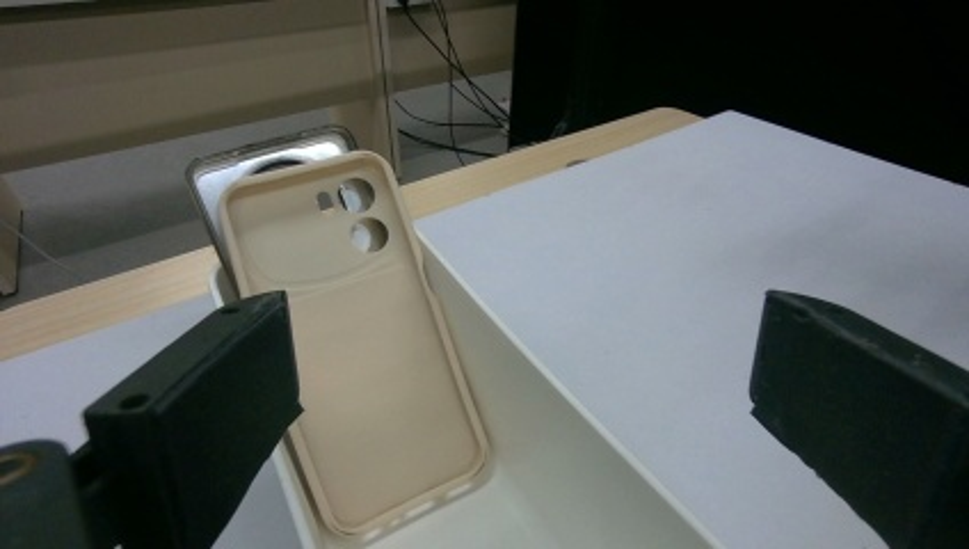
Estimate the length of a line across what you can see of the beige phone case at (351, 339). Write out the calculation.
Real span ~ 16.9 cm
Opposite edges: (292, 169), (411, 510)
Span in pixels = sqrt((411 - 292)**2 + (510 - 169)**2) = 361 px
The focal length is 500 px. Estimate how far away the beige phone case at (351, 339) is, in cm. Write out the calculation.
Depth = focal length * real span / span in pixels = 500 * 16.9 / 361 = 23.4 cm
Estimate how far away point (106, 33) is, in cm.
120.1
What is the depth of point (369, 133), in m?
1.821
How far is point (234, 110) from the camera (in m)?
1.456
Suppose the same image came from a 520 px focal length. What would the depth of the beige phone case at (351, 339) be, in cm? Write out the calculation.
Depth = focal length * real span / span in pixels = 520 * 16.9 / 361 = 24.3 cm
